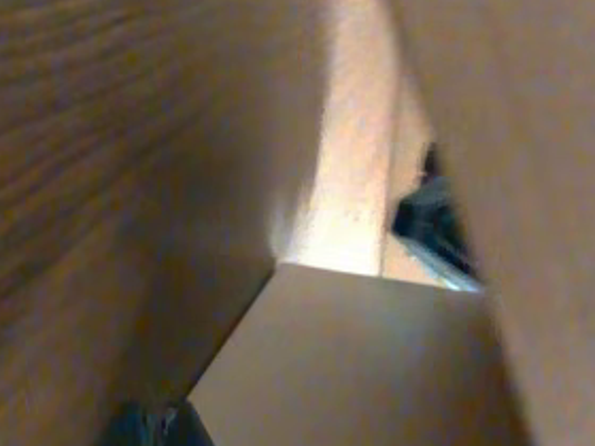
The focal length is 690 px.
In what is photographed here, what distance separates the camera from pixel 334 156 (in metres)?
0.39

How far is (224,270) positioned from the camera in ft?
0.71

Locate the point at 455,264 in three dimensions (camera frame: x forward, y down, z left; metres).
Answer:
(0.307, 0.017, -0.064)

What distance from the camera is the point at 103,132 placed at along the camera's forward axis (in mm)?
127

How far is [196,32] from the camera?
0.17 meters

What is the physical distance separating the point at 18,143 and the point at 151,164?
0.05 meters

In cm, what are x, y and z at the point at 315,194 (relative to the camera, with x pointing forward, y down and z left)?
(35.2, -1.5, -0.7)

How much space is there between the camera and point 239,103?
210mm

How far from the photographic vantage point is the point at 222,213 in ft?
0.68

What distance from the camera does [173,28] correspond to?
15.3 cm

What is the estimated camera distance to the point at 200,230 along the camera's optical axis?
0.621 feet

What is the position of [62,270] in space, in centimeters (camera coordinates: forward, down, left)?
(11.9, 0.9, 4.2)

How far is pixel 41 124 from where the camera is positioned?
0.11m

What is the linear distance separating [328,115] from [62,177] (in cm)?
25.5
